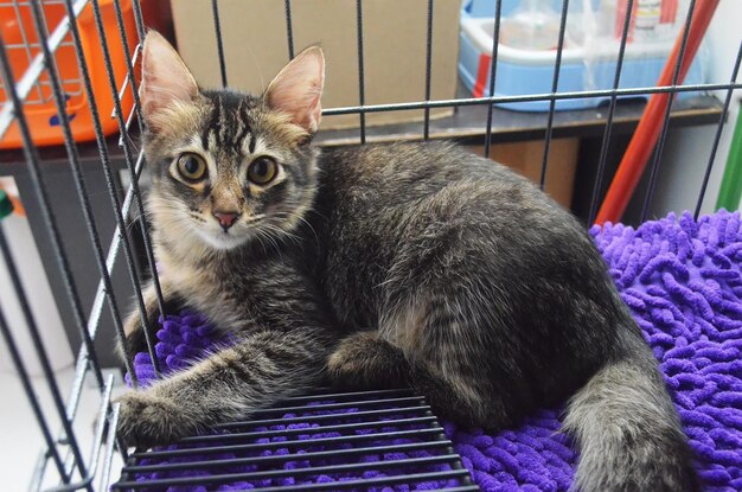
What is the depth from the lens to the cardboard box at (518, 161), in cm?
67.0
